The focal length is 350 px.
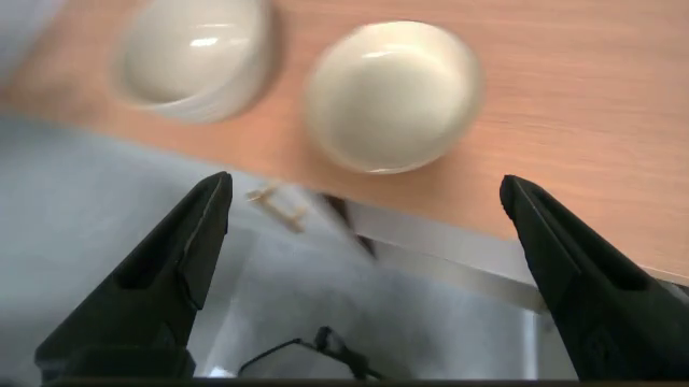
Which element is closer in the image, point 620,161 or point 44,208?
point 620,161

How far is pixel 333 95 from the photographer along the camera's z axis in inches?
12.67

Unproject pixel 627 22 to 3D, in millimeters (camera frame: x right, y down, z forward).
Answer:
(234, -138, 285)

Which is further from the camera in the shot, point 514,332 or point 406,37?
point 514,332

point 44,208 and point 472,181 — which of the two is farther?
point 44,208

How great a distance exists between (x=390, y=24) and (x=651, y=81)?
0.209 m

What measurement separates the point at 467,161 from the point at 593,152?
0.284 ft

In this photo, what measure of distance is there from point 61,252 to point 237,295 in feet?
2.093

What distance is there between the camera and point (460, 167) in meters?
0.264

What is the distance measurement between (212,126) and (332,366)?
674mm

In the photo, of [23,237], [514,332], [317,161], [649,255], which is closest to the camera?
[649,255]

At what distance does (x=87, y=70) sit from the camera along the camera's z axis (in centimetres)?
43.1

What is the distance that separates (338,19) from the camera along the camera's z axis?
0.364 meters

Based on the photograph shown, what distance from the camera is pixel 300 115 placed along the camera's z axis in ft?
1.053

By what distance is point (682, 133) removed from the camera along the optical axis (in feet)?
0.780

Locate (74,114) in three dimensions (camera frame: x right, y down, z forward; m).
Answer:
(-0.315, -0.087, 0.400)

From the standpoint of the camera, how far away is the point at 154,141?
0.351 meters

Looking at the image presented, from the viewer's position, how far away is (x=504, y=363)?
0.846m

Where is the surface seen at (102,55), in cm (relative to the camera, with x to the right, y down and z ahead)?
(-30.8, -17.0, 43.7)

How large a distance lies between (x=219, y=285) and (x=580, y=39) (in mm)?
1012

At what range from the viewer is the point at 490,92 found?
28.6 centimetres

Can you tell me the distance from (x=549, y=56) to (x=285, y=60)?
0.242m

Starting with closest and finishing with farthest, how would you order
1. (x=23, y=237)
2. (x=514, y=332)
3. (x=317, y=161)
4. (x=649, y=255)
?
1. (x=649, y=255)
2. (x=317, y=161)
3. (x=23, y=237)
4. (x=514, y=332)
